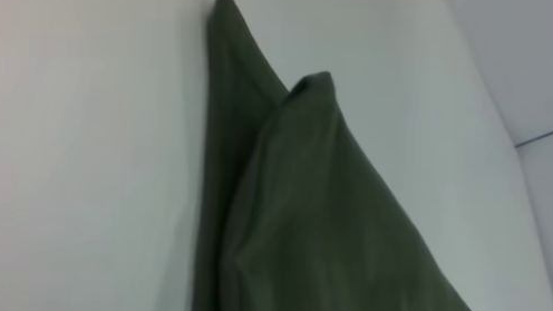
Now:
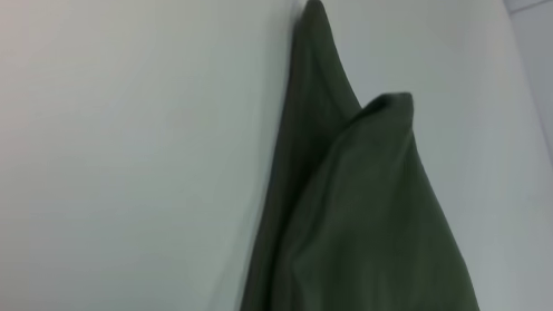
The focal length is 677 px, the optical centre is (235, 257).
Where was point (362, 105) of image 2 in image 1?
[289, 89]
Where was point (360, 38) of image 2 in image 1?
[279, 26]
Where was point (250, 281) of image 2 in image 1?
[197, 277]
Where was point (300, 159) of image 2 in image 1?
[232, 152]
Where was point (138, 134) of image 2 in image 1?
[57, 152]
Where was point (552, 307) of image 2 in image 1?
[522, 256]
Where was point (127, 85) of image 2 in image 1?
[38, 106]
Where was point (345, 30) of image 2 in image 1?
[261, 21]
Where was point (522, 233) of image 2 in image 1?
[479, 190]
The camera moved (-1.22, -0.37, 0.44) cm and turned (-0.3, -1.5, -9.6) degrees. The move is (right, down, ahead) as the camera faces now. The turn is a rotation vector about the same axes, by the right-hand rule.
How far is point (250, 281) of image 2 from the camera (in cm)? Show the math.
In image 1: (197, 277)
Lens distortion: small
Without the rotation = (197, 277) rotated by (0.3, 1.5, 9.6) degrees = (212, 268)
Parallax in x = 212 − 250 = -38 px
Pixels from centre = 212 − 235 = -23 px
Depth = (focal length × move right − pixels from centre × move ahead) / parallax = (677 × (-1.22) − (-23) × 0.44) / (-38) = (-825.94 − (-10.12)) / (-38) = -815.82 / (-38) = 21.5 cm
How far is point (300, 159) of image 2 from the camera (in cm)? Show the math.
In image 1: (232, 152)
Lens distortion: small
Without the rotation = (232, 152) rotated by (0.3, 1.5, 9.6) degrees = (268, 151)
Parallax in x = 268 − 300 = -32 px
Pixels from centre = 268 − 235 = 33 px
Depth = (focal length × move right − pixels from centre × move ahead) / parallax = (677 × (-1.22) − 33 × 0.44) / (-32) = (-825.94 − 14.52) / (-32) = -840.46 / (-32) = 26.3 cm
